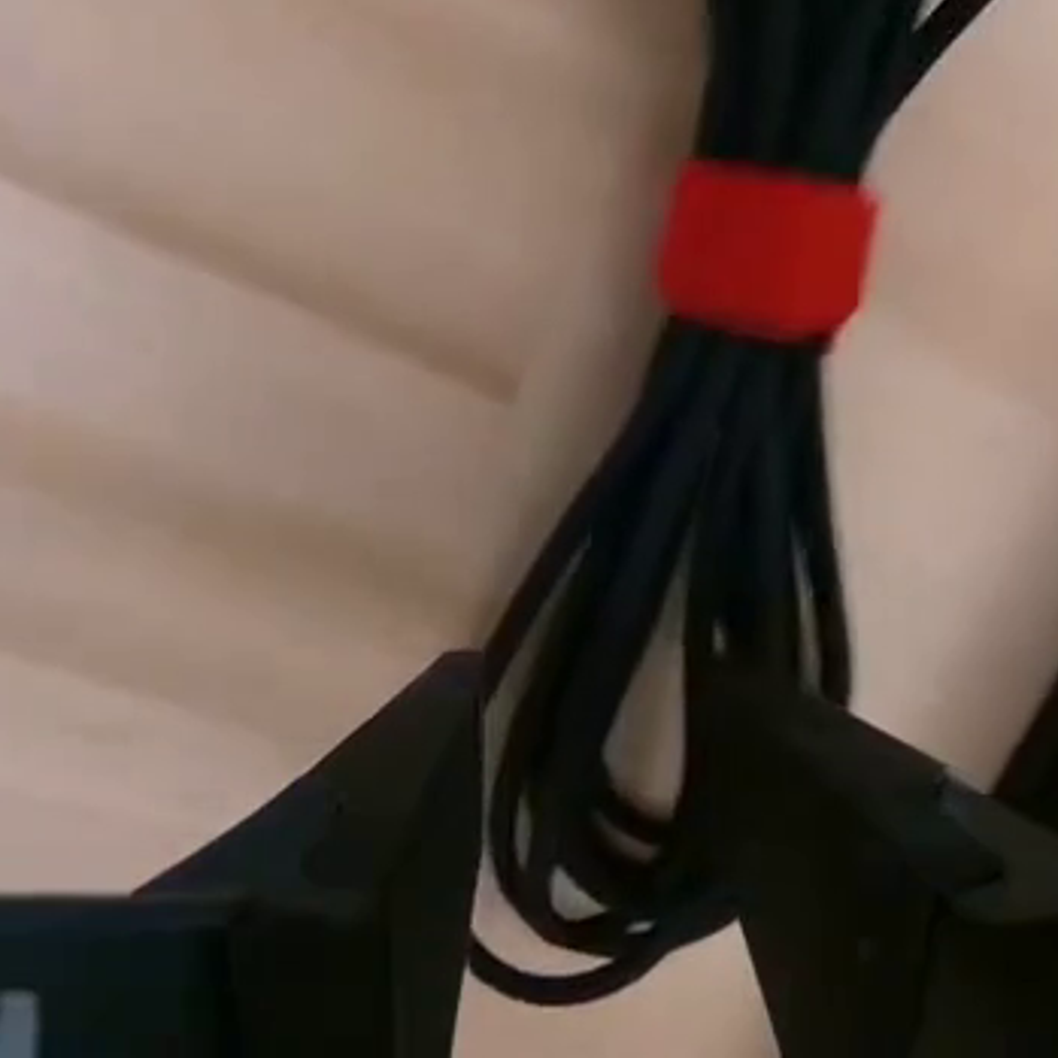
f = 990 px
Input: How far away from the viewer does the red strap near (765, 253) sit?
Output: Maybe 11.2 centimeters.
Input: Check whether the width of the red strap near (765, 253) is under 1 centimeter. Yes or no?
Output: No
